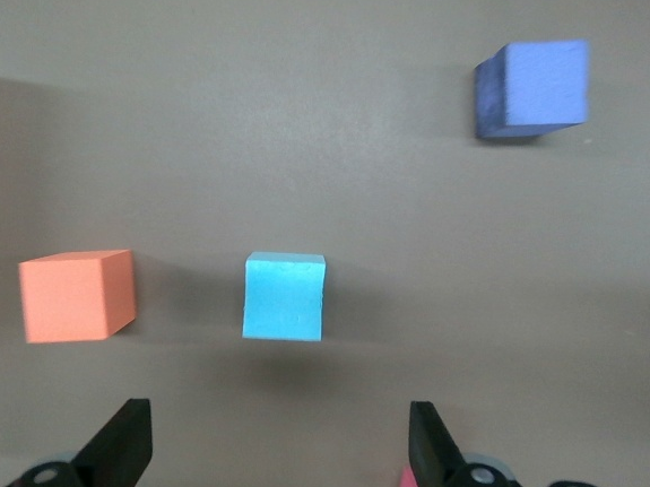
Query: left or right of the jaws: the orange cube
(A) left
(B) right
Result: A
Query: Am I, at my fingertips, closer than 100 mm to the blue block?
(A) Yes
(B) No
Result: B
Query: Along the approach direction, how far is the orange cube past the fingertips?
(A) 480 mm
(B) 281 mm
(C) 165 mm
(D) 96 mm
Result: C
